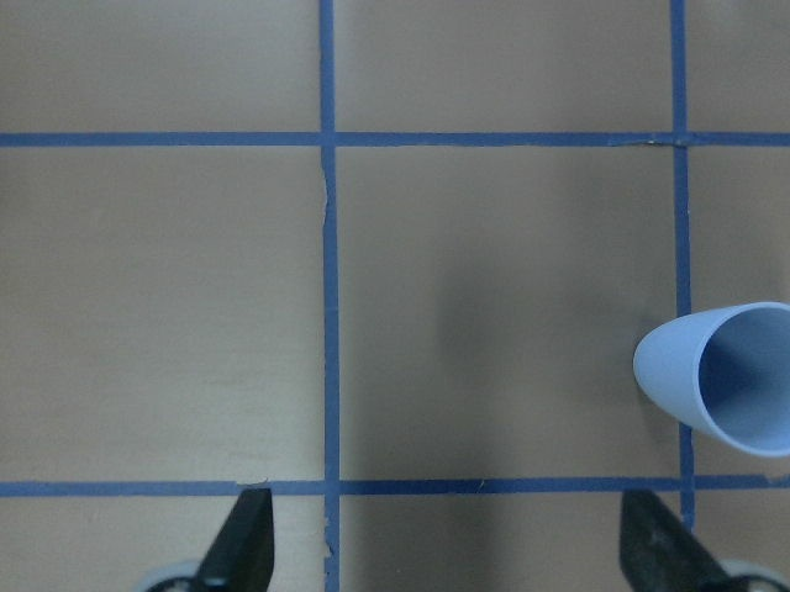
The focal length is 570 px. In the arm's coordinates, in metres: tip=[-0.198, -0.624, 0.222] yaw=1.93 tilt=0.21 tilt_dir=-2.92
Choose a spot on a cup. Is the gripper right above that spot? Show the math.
Cup: pixel (711, 366)
Where the gripper would land: (411, 417)
Gap right in the image ~ 0.203 m
Gap up in the image ~ 0.028 m
Image right, in the arm's axes = (cos(yaw), sin(yaw)) = (cos(1.93), sin(1.93)) = (-0.352, 0.936)
Image up, in the arm's axes = (-sin(yaw), cos(yaw)) = (-0.936, -0.352)
Move = gap right * image right + gap up * image up = 0.203 * (-0.352, 0.936) + 0.028 * (-0.936, -0.352) = (-0.098, 0.180) m
Target = tip + move = (-0.198, -0.624) + (-0.098, 0.180) = (-0.296, -0.444) m
Length of the move = sqrt((-0.098)**2 + 0.180**2) = 0.205 m
Lined up (within 0.02 m)? 0.205 >= 0.02, so no
